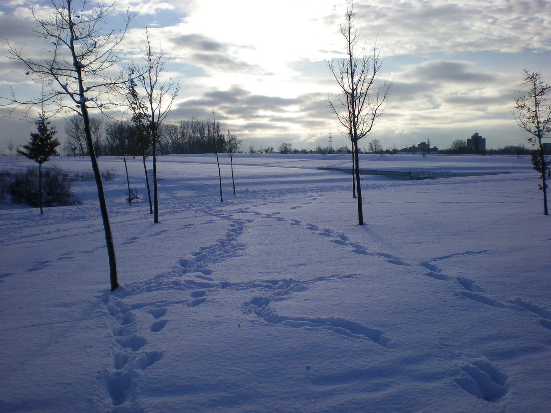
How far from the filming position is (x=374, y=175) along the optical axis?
44000 millimetres

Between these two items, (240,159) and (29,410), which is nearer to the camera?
(29,410)

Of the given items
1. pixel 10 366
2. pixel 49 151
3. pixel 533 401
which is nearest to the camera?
pixel 533 401

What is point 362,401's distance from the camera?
2939 mm

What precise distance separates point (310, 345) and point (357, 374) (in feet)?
2.35

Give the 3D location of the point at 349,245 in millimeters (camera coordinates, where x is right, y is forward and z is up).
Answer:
(2147, 8820, -1131)

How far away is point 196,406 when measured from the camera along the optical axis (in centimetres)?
295

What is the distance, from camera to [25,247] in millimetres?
10344

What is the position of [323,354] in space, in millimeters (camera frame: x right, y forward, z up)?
(582, 3705, -1792)

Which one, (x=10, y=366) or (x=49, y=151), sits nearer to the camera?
(x=10, y=366)

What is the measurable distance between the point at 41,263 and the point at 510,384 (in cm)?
1015

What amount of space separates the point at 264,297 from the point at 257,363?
188 cm

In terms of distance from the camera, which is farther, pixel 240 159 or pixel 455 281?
pixel 240 159

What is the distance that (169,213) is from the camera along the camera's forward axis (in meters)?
17.5

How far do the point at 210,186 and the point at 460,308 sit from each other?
29.1 m

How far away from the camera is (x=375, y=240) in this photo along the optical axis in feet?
30.4

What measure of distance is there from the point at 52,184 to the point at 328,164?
48770 mm

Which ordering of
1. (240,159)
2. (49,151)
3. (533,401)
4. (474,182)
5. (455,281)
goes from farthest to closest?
1. (240,159)
2. (474,182)
3. (49,151)
4. (455,281)
5. (533,401)

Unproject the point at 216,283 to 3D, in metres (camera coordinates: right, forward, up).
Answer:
(-1.19, 6.18, -1.57)

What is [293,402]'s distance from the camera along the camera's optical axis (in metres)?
2.97

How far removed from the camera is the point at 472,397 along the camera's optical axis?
296cm

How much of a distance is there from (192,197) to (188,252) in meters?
19.1

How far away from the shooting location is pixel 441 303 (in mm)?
4898
